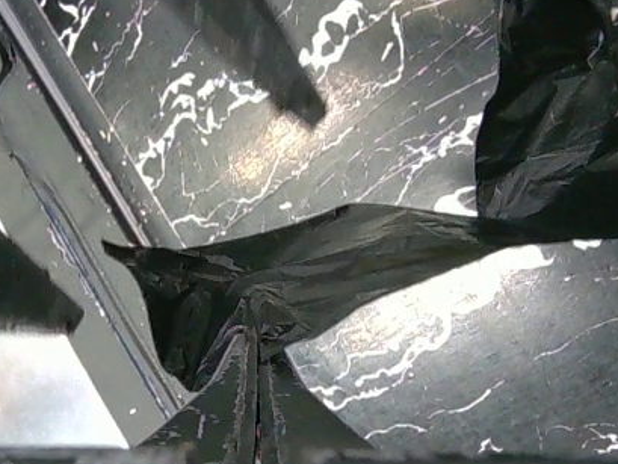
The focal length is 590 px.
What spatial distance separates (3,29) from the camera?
1.616 feet

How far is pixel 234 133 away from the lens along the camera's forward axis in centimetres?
40.9

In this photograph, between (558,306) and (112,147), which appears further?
(112,147)

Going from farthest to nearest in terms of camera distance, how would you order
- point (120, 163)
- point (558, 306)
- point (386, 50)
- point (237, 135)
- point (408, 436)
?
point (120, 163) → point (237, 135) → point (408, 436) → point (386, 50) → point (558, 306)

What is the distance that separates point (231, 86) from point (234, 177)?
0.061 m

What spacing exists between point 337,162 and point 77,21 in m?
0.244

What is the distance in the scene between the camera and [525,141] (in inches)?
12.68

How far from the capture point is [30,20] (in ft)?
1.582

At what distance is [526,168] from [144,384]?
1.091ft

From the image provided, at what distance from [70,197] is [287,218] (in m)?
0.205

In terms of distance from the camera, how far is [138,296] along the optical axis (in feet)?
1.529

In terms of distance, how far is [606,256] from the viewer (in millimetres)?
319

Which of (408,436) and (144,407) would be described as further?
(144,407)

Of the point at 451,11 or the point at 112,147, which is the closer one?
the point at 451,11

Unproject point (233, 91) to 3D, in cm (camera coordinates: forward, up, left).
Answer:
(40.5, 9.5, 5.2)

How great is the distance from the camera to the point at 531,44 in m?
0.313

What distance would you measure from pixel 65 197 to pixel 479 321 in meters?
0.344

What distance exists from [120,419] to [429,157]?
340mm

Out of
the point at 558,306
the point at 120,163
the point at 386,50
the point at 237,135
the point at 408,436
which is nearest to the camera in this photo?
the point at 558,306

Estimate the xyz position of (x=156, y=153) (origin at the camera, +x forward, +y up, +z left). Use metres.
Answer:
(0.442, 0.059, 0.115)

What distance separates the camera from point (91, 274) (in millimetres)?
486

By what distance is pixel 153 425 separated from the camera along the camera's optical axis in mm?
86

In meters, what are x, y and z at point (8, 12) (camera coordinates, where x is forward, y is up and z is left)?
(0.494, 0.185, 0.254)
